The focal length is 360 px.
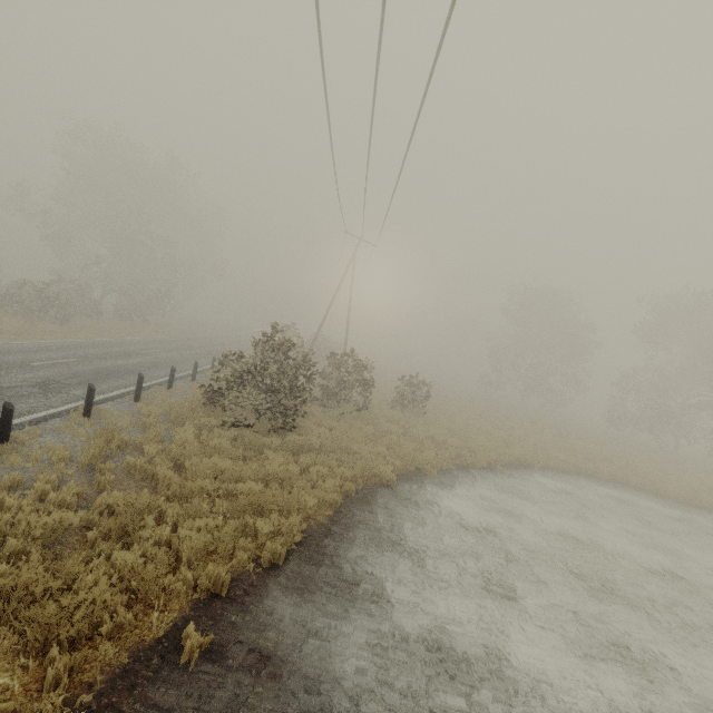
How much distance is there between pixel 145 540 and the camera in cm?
602

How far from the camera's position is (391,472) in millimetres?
11266

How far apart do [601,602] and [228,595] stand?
8015 millimetres

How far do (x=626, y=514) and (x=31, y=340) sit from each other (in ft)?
94.6

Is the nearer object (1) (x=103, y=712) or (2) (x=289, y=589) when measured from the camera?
(1) (x=103, y=712)

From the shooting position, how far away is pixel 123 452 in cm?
881

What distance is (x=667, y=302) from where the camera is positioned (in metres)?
32.2

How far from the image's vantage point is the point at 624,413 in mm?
32094

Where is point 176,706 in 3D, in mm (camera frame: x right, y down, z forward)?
(-1972, 3841, 3908)

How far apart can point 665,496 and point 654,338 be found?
1843 cm

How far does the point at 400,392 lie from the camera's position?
21.3m

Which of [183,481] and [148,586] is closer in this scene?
[148,586]

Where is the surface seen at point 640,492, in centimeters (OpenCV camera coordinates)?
(1381, 665, 1736)

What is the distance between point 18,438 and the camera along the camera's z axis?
26.6ft

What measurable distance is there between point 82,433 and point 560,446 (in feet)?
79.8

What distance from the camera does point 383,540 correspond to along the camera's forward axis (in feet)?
26.6

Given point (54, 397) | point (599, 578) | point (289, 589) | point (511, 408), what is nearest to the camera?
point (289, 589)

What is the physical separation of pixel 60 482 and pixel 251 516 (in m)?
3.74

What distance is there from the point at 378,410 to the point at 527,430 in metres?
12.4

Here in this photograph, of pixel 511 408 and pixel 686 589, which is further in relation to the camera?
pixel 511 408

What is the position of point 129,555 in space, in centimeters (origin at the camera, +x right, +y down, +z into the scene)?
(-329, 289, 518)

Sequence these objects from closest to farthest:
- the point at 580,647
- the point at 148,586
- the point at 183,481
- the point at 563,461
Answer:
1. the point at 148,586
2. the point at 580,647
3. the point at 183,481
4. the point at 563,461
